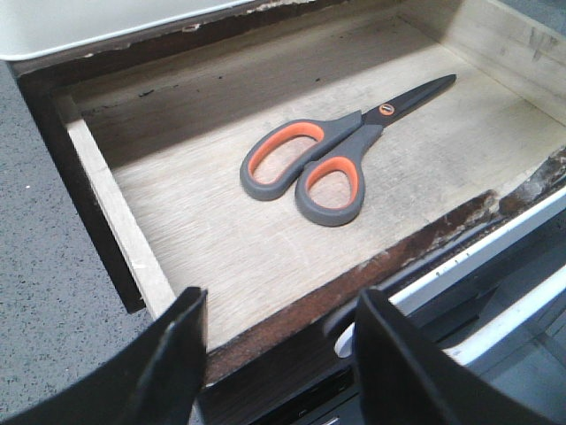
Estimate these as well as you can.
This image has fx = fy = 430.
- shift to point the fingers at the scissors (m): right: 0.043 and up: 0.006
